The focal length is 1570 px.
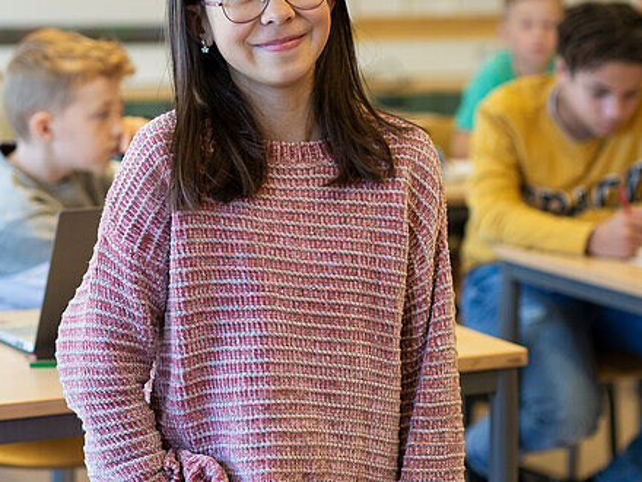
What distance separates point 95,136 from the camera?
2.47 meters

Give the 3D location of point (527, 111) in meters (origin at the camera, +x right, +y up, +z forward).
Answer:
(0.39, 0.25, 2.98)

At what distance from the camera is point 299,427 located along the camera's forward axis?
4.83ft

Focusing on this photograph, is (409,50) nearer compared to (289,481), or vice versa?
(289,481)

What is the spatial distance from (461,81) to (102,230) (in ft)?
16.5

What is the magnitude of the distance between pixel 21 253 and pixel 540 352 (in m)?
0.98

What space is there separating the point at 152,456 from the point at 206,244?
20 cm

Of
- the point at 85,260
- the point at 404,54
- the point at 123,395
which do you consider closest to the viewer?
the point at 123,395

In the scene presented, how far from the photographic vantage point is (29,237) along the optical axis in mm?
2413

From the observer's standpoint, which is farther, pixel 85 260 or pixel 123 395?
pixel 85 260

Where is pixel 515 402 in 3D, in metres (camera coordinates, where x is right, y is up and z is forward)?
(0.27, -0.22, 2.17)

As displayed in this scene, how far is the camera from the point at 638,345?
3036 millimetres

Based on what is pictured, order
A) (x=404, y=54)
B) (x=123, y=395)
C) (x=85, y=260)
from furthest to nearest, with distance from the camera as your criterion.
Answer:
1. (x=404, y=54)
2. (x=85, y=260)
3. (x=123, y=395)

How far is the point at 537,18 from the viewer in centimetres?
423

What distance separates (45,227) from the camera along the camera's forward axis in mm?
2415

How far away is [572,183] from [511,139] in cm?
15

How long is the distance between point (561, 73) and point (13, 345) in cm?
124

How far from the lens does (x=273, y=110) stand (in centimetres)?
151

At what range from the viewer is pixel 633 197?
9.93 feet

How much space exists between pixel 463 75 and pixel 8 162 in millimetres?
4113

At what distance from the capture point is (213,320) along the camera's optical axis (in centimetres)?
146

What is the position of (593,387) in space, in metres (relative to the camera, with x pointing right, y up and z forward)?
(0.49, -0.26, 2.85)

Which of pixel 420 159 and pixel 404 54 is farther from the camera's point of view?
pixel 404 54
